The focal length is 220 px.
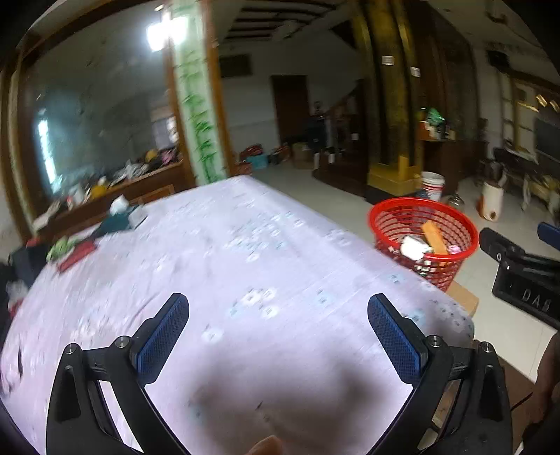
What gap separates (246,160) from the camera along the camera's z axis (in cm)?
436.7

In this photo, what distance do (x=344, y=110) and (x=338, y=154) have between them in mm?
769

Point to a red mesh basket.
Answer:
(455, 224)

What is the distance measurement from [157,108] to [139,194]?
55.1cm

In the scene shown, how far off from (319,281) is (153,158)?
1.217 metres

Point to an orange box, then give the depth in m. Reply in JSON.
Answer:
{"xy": [434, 238], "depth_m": 0.324}

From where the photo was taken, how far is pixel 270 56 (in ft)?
12.276

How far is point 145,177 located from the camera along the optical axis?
1011mm

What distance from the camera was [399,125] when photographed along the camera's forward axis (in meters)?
1.532

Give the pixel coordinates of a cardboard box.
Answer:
(463,298)

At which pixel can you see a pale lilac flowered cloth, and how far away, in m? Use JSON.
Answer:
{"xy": [244, 252], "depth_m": 0.356}

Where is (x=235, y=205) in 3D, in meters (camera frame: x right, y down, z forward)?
(-0.117, -0.071, 0.560)

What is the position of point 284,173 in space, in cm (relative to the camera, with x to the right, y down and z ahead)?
(8.9, -106.6, 381.1)

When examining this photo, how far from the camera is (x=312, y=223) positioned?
0.395 m

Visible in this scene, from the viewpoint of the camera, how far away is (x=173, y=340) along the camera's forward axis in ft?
0.273

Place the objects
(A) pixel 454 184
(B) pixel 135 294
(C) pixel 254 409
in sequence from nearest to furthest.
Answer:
(C) pixel 254 409
(B) pixel 135 294
(A) pixel 454 184

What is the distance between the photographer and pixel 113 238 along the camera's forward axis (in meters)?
0.512

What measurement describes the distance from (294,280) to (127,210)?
1.889 feet

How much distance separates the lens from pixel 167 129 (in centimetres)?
108.9

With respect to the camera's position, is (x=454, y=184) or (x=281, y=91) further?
(x=281, y=91)

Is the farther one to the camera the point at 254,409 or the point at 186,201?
the point at 186,201
